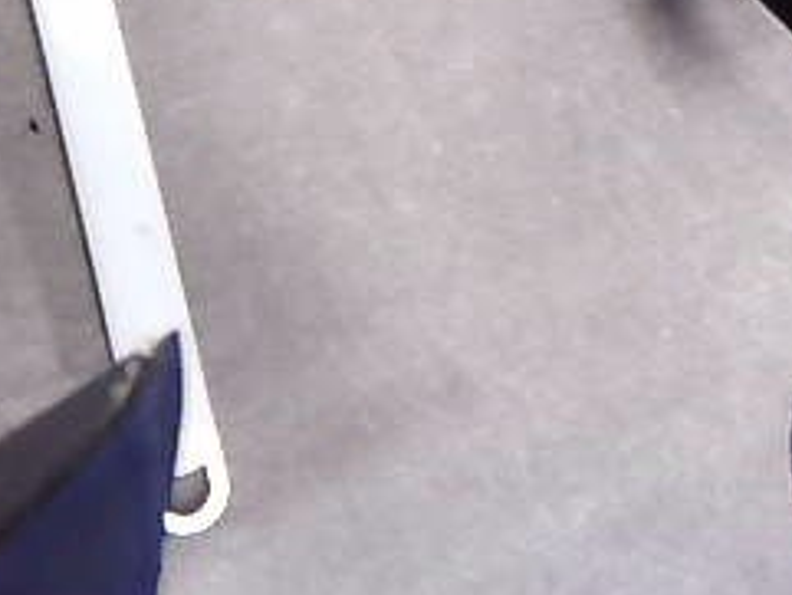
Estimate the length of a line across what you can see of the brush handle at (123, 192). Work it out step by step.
Physical size ~ 1.9 cm
Endpoints: (76, 204), (156, 185)
Size in pixels = sqrt((156 - 76)**2 + (204 - 185)**2) = 82 px
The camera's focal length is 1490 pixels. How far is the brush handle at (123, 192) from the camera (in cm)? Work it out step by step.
Distance = focal length * physical size / size in pixels = 1490 * 1.9 / 82 = 34.5 cm
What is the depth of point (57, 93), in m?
0.359
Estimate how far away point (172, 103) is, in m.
0.384
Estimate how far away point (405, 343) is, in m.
0.376
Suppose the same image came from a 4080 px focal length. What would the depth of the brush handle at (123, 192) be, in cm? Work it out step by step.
Distance = focal length * physical size / size in pixels = 4080 * 1.9 / 82 = 94.5 cm
